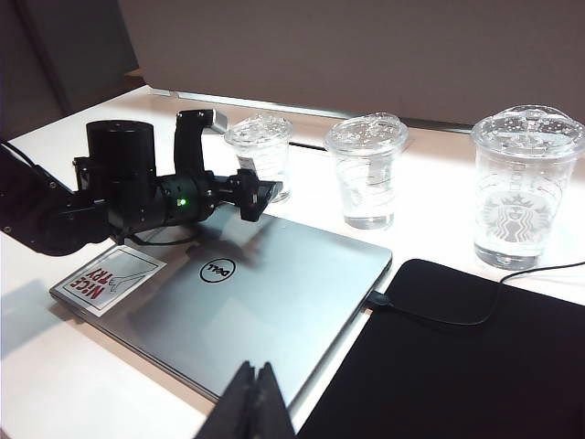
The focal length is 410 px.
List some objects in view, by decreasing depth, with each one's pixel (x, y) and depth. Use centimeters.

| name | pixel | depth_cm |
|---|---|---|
| clear plastic cup | [260, 142] | 53.2 |
| clear plastic cup | [365, 150] | 44.3 |
| silver Dell laptop | [280, 292] | 42.5 |
| clear plastic cup | [526, 155] | 34.9 |
| black mat | [520, 373] | 33.3 |

